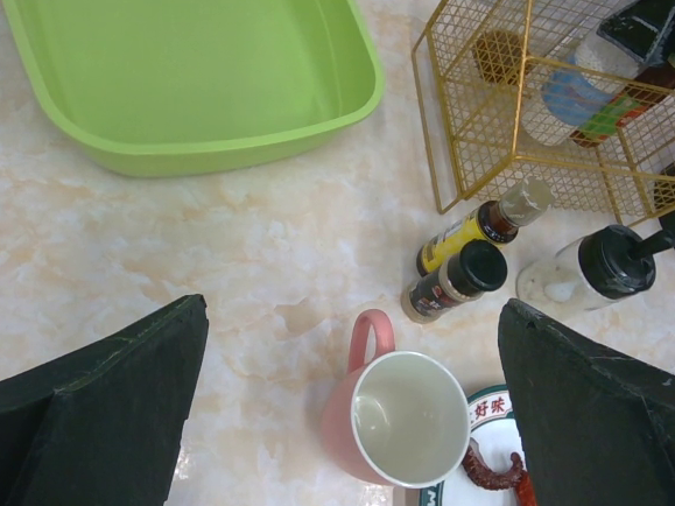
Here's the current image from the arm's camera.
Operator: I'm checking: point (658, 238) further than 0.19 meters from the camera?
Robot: yes
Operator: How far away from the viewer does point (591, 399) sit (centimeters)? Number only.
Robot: 9.0
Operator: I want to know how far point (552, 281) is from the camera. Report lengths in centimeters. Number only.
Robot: 46.0
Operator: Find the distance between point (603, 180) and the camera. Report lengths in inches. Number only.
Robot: 24.0
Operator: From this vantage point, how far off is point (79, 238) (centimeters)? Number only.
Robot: 38.6
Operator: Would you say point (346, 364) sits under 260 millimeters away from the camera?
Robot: no
